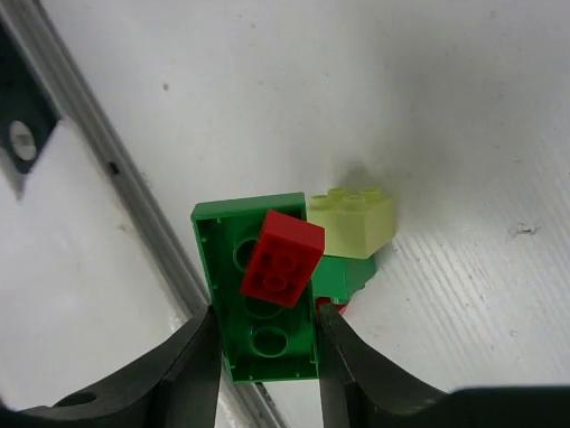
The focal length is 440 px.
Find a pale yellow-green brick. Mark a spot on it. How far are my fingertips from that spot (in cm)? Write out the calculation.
Where the fingertips would meet: pixel (271, 313), depth ≈ 14.9 cm
Pale yellow-green brick: pixel (357, 220), depth ≈ 18.0 cm
Forward = object depth − fingertip depth = 18.0 − 14.9 = 3.1 cm
Right of the fingertips ≈ 3.4 cm
Down from the fingertips ≈ -3.4 cm
Total distance = √(forward² + right² + down²) = √(3.1² + 3.4² + (-3.4)²) = 5.7 cm
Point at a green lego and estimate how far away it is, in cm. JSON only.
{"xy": [340, 276], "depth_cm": 19.3}
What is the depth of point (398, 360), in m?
0.225
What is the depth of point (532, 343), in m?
0.184
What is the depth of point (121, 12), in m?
0.249
